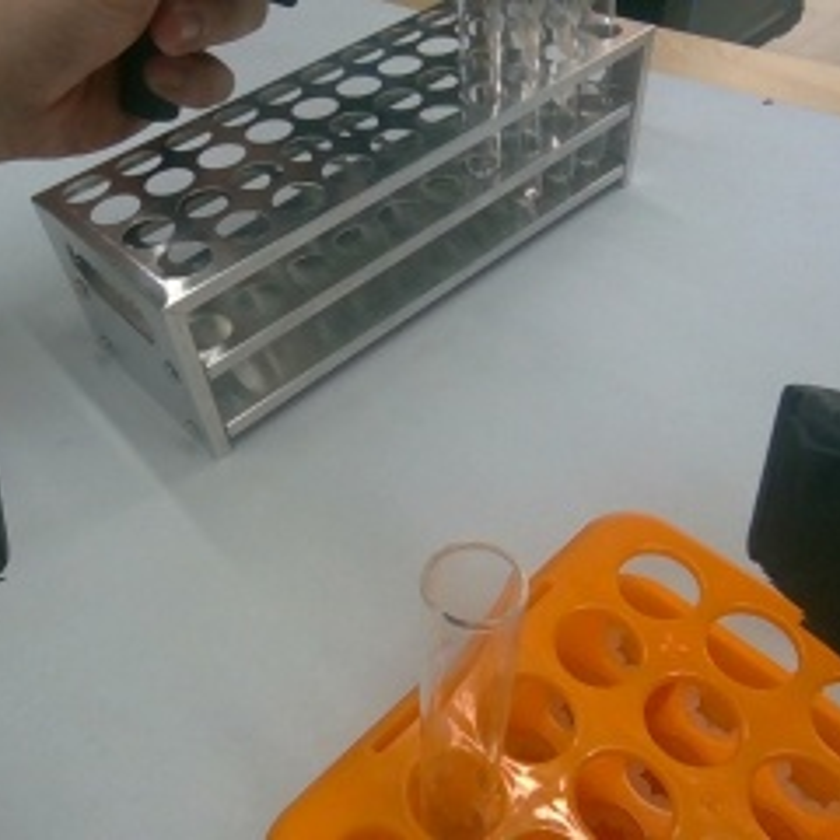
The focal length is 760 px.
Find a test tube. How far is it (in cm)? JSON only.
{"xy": [474, 586], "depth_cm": 11.2}
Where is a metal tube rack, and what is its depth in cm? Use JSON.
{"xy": [264, 236], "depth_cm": 24.8}
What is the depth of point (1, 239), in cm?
41.3
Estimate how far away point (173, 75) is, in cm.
27.6
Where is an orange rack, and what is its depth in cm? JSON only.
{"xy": [701, 729], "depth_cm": 15.2}
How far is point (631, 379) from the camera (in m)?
0.280
